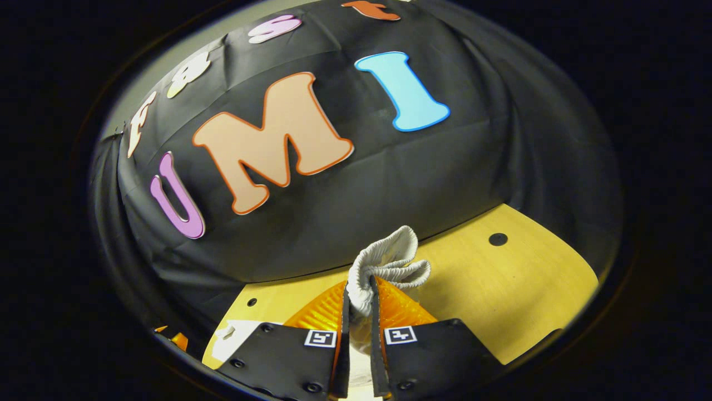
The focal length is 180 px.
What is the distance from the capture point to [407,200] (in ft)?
1.357

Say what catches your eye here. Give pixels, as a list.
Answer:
- table (500, 289)
- elastic waistband (389, 257)

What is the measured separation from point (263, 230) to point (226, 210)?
134 millimetres

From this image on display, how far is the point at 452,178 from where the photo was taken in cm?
39.5

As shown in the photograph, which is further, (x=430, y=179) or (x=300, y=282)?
(x=300, y=282)

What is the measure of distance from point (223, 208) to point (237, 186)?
0.337 feet

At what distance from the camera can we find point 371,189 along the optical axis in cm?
39.7

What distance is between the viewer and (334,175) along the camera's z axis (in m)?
0.383

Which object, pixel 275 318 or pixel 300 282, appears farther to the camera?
pixel 300 282

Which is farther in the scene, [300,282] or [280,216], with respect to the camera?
[300,282]

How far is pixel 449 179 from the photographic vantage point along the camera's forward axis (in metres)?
0.395

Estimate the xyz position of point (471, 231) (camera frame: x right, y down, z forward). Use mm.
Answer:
(341, 90, 445)

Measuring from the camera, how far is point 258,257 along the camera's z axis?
494mm

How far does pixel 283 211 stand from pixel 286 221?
0.035 m

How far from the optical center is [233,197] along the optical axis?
40.0 cm

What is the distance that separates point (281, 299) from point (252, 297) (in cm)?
17.7

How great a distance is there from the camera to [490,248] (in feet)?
1.146

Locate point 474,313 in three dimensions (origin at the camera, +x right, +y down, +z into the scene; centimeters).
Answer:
(21.8, 22.9, 21.7)
